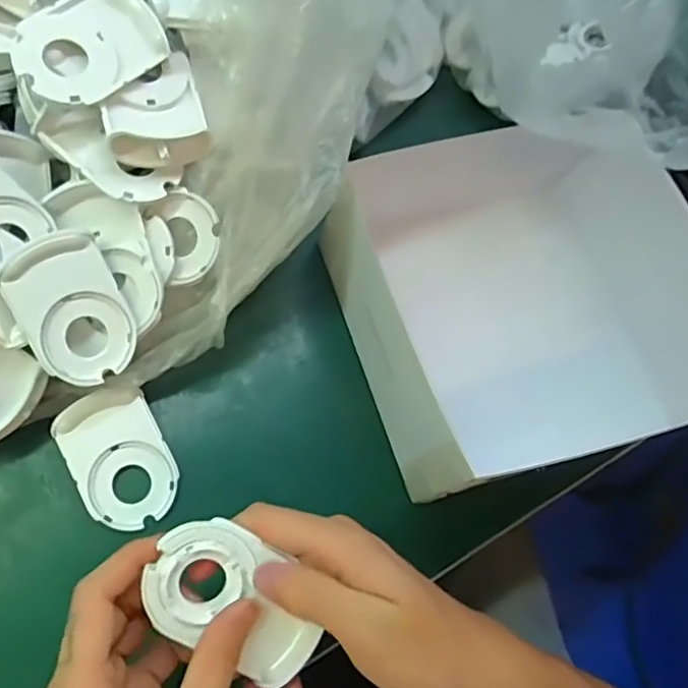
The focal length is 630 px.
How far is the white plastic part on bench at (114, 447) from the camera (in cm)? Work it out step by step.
Opposite edges: (80, 398), (144, 527)
Physical span ≈ 8.7 cm
Span in the image = sqrt((144 - 80)^2 + (527 - 398)^2) = 144 px
Depth = focal length * physical span / span in the image = 630 * 8.7 / 144 = 38.1 cm
